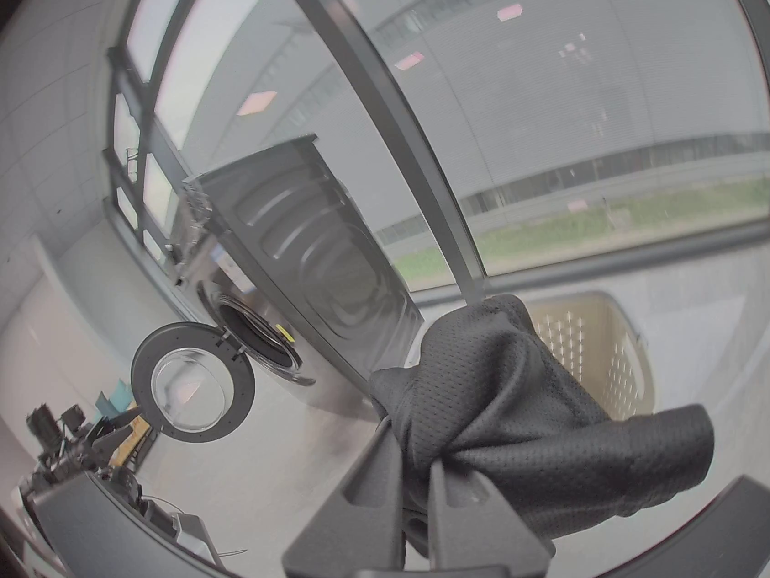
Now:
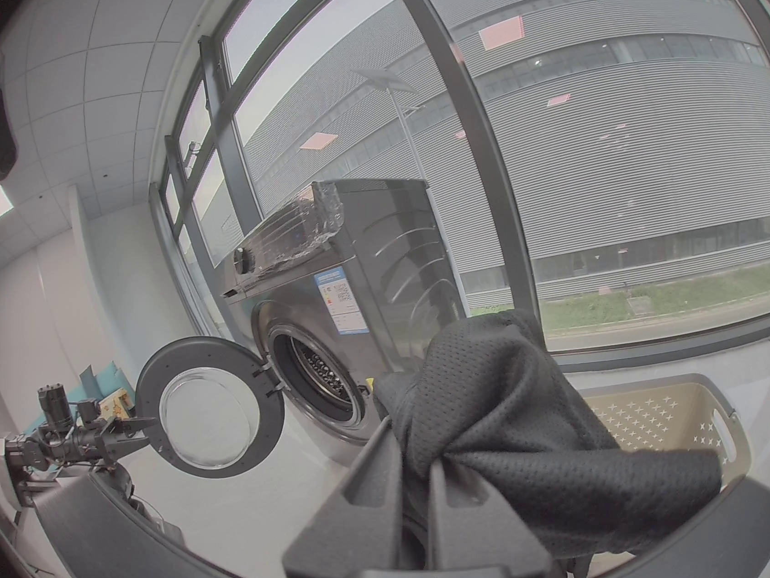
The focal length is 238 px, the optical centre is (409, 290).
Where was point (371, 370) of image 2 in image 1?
[274, 318]
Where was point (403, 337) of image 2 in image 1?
[292, 284]
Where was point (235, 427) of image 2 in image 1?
[214, 392]
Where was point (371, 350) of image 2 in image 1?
[266, 302]
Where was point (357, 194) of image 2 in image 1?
[224, 178]
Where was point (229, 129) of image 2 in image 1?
[154, 128]
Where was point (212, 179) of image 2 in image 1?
[154, 179]
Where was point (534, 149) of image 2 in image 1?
[428, 74]
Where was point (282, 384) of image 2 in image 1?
[242, 347]
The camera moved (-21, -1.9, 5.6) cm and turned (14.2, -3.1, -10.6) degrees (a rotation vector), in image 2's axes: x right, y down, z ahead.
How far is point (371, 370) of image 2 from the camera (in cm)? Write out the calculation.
Same point in image 1: (274, 318)
Lens distortion: too large to triangulate
Depth by eye ~ 39.7 cm
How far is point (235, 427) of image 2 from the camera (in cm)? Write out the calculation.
Same point in image 1: (214, 392)
Lens distortion: too large to triangulate
Depth by eye ~ 54.1 cm
